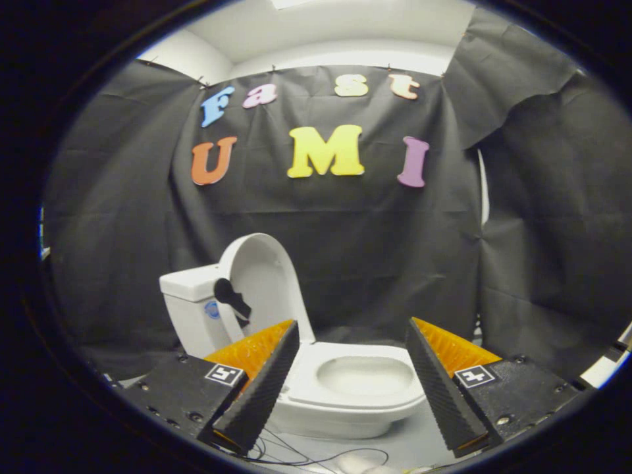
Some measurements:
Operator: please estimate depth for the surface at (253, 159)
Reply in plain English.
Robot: From where the picture was taken, the surface at (253, 159) is about 106.2 centimetres away.
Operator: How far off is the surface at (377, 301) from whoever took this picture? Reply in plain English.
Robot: Seen from the camera, the surface at (377, 301) lies at a depth of 111.9 centimetres.
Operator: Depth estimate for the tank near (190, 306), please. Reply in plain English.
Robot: The tank near (190, 306) sits 33.2 centimetres from the camera.
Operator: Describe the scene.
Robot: A white toilet with its lid raised stands in front of a black cloth backdrop. Colorful letters on the backdrop spell "Fast UMI". Two black and orange gripper jaws reach in from the bottom, and thin dark cables lie on the floor.
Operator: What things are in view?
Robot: Toilet, colorful letters, black cloth, gripper jaws, cables
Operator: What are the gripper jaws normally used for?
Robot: Grasping and holding objects
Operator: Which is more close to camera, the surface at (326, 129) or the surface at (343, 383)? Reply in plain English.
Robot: The surface at (326, 129) and the surface at (343, 383) differ in depth, and the closer of them is the surface at (343, 383).
